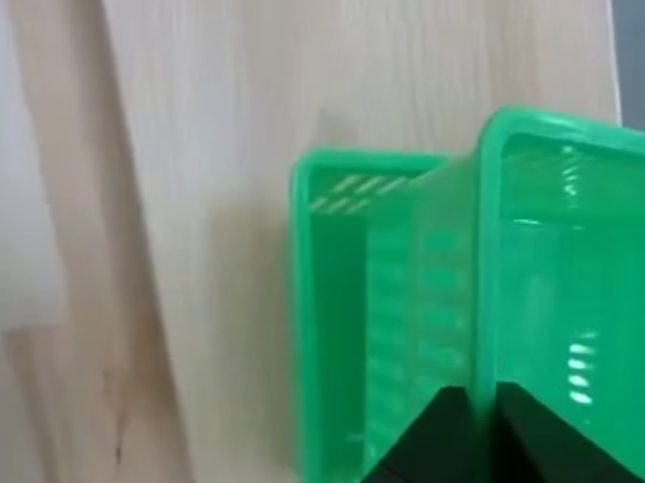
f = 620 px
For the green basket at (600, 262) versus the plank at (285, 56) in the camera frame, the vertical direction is down.
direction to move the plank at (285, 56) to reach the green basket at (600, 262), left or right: right
